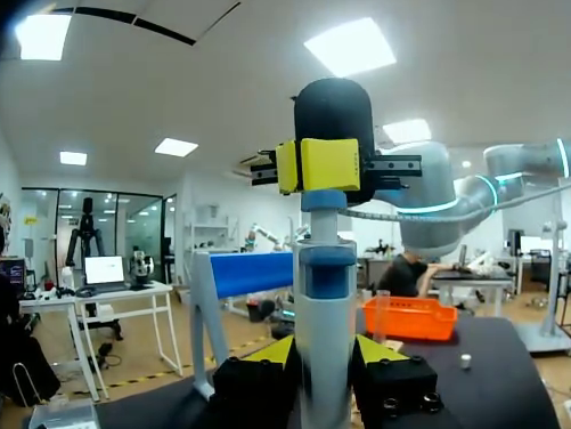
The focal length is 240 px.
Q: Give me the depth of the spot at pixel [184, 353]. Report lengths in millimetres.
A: Somewhere near 1973 millimetres.
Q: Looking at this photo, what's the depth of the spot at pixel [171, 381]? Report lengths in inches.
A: Roughly 55.7 inches.
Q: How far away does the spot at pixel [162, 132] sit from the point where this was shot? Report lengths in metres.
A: About 3.087 metres from the camera.
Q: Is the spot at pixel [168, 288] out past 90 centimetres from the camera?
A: yes
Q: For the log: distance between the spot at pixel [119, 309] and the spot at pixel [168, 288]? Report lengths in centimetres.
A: I get 250.3 centimetres.
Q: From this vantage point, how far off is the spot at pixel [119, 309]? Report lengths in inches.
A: Approximately 119.8 inches.
